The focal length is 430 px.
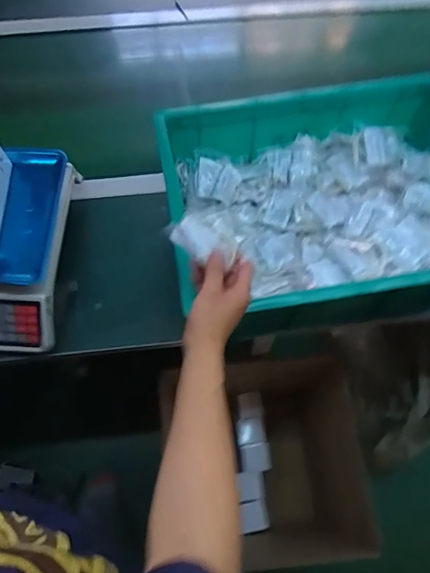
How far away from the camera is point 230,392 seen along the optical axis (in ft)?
3.969

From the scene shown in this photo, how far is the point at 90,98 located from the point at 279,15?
514 mm

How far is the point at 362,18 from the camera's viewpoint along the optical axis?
110.4cm

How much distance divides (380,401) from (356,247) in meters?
0.728

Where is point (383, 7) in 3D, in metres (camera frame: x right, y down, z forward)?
(0.421, -0.686, 1.098)

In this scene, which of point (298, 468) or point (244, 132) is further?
point (298, 468)

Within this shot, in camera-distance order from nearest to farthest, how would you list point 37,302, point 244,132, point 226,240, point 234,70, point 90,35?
point 226,240 < point 37,302 < point 244,132 < point 90,35 < point 234,70

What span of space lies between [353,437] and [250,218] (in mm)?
801

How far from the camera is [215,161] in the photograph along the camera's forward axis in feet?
2.583

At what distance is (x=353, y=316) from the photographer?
0.718m

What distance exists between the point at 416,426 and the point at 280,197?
77.9cm

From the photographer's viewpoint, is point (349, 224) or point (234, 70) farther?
point (234, 70)

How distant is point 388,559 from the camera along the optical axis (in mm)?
1571

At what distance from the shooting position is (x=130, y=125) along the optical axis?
121.6 centimetres

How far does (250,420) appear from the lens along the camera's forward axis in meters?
1.259

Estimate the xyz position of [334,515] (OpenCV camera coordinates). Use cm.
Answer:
(32.8, 62.2, 113.2)

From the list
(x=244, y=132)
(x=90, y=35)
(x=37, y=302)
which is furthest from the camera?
(x=90, y=35)

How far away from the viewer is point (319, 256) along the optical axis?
2.301 ft

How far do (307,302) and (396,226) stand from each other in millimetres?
237

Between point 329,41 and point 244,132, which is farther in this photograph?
point 329,41

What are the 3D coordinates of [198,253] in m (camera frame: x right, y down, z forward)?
(-0.019, -0.039, 0.521)

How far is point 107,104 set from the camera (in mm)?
1174

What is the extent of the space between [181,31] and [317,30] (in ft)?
1.123
